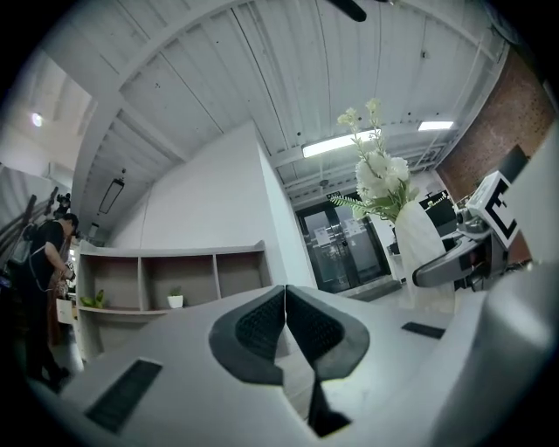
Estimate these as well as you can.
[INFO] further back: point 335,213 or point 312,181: point 335,213
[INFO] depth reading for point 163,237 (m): 1.13
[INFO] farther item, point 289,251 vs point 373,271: point 373,271
